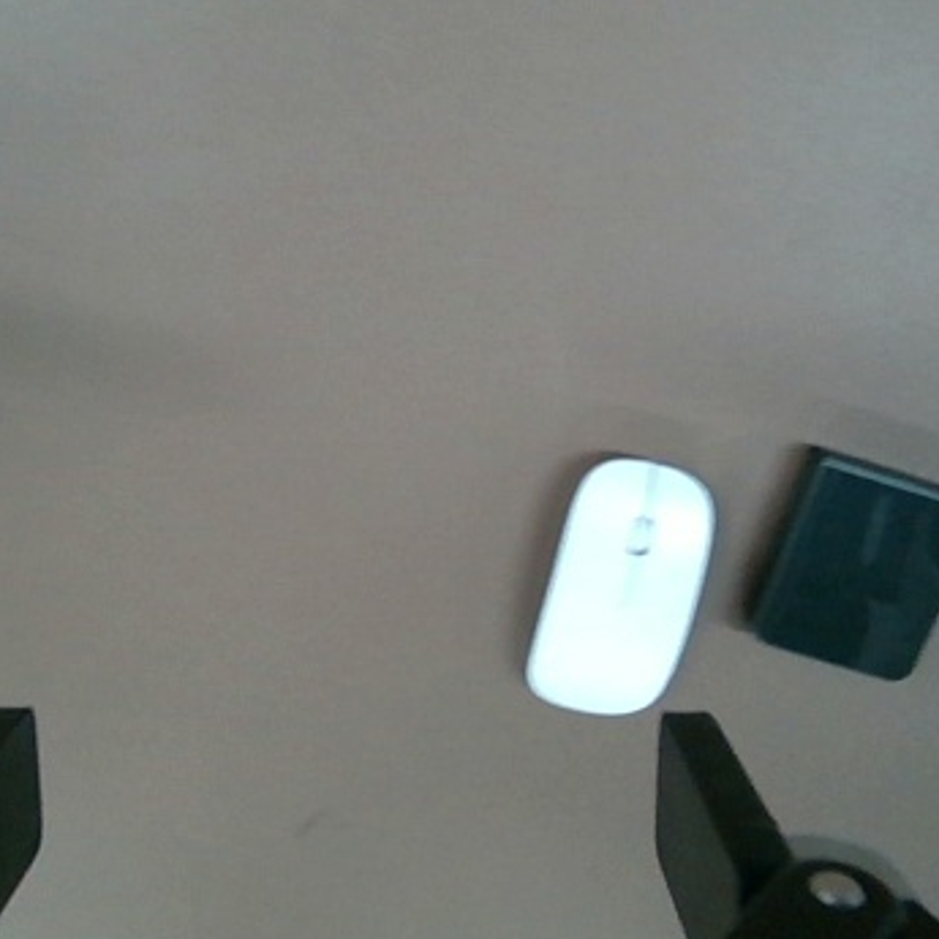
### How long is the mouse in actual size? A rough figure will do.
about 4 inches

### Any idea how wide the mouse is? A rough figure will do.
about 2 inches

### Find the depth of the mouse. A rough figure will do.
about 16 inches

